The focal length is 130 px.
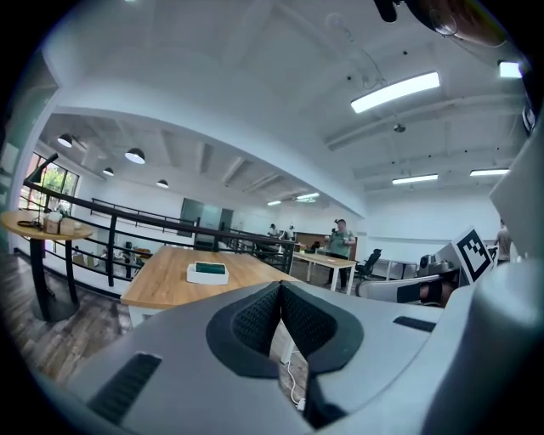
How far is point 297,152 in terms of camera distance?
2.39 m

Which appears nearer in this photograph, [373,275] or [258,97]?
[258,97]

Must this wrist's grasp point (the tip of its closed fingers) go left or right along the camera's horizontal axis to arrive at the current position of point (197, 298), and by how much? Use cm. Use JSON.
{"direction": "left", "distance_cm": 34.2}

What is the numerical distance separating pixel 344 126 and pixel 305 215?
4468 mm

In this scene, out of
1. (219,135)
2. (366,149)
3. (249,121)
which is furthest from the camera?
(366,149)

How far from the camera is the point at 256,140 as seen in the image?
185.6 centimetres

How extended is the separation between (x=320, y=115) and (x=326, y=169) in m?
1.25

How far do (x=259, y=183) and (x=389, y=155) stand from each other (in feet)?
16.33

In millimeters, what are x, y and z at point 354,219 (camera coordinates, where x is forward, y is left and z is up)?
(4777, -3099, -129)

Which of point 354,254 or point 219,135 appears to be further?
point 354,254

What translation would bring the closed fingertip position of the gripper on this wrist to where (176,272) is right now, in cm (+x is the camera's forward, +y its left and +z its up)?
(49.2, 59.2, -27.1)

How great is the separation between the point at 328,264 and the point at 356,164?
3300 mm

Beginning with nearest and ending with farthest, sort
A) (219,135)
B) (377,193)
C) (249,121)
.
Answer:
(219,135) < (249,121) < (377,193)

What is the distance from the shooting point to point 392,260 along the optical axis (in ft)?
10.83

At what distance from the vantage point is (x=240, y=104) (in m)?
1.71

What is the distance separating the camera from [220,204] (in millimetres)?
6637

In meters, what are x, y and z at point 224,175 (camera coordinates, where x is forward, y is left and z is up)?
(5.805, 2.522, 1.980)

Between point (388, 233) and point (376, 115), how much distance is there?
3805 mm

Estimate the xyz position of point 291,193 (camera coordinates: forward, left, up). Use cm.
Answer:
(604.3, -65.8, 110.3)

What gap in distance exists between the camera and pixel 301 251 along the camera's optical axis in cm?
275.1

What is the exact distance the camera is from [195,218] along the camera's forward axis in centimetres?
626.5

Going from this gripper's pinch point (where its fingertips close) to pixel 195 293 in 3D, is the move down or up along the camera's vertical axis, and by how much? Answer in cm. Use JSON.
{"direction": "down", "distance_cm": 29.0}

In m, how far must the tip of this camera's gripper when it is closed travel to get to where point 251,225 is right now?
6.49

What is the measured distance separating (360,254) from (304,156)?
4.15 metres

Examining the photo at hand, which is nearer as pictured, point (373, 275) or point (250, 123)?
point (250, 123)

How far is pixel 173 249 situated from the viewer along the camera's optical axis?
0.99 meters

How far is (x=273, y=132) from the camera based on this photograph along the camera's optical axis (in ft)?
6.82
